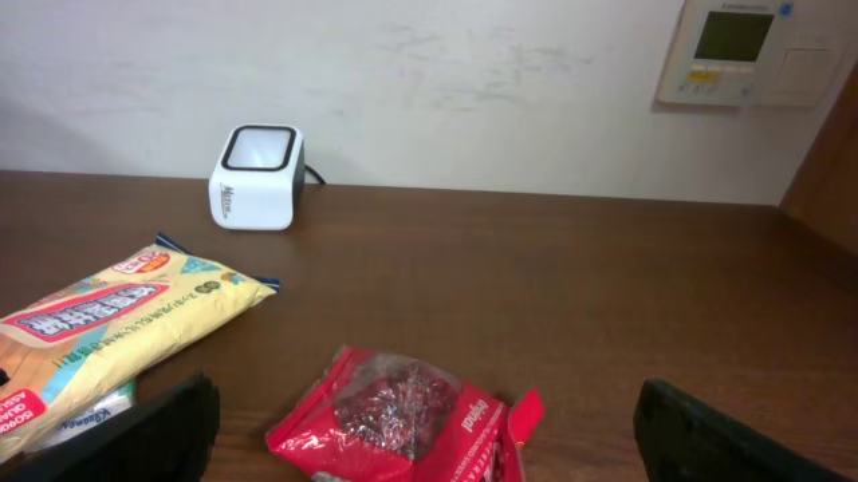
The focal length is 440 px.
Measured at the fingertips, my distance to the red bag at pixel (392,423) is 169 millimeters.
Measured at the fingertips, my distance to the packet at pixel (82,340) is 255 millimeters.
